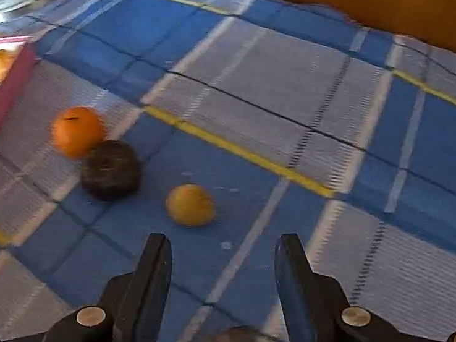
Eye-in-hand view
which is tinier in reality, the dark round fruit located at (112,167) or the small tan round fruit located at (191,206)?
the small tan round fruit

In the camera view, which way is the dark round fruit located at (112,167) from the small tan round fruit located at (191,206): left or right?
left

